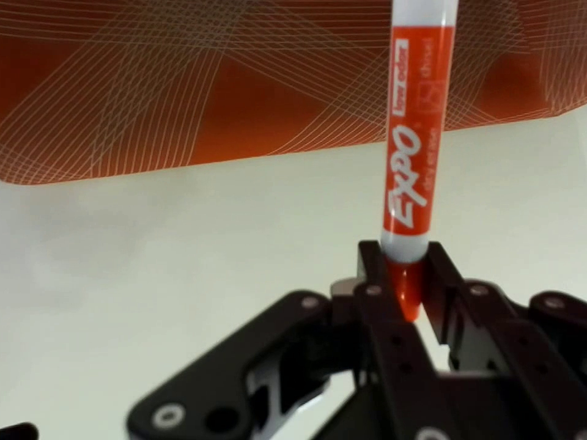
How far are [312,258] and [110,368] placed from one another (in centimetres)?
51.1

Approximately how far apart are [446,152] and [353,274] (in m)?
0.397

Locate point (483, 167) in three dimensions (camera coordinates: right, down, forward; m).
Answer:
(0.501, -0.139, 1.155)

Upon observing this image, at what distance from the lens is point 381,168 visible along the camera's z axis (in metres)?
1.109

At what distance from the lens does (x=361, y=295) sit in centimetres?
12.5

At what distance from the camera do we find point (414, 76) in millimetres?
124

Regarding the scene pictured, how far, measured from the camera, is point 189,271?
1038 mm

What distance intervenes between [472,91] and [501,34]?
0.140 meters

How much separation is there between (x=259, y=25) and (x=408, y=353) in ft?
3.069

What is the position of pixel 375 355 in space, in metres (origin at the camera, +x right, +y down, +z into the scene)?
(0.017, 0.028, 0.092)

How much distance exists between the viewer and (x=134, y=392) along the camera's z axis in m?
1.027

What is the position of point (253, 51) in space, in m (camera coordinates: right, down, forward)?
(-0.081, -0.345, 0.922)

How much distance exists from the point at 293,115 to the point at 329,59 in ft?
0.458

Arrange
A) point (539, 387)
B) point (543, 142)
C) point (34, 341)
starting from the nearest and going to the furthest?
1. point (539, 387)
2. point (34, 341)
3. point (543, 142)

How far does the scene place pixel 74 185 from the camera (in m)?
0.995

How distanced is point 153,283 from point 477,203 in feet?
2.715

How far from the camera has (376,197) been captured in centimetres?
110.7

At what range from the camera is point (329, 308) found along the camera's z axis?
0.392 feet

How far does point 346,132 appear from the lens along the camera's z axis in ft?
3.217

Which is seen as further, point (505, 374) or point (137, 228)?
point (137, 228)

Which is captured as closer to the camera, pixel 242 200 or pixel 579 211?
pixel 242 200

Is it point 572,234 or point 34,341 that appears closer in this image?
point 34,341

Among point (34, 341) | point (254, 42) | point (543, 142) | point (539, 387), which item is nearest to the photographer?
point (539, 387)
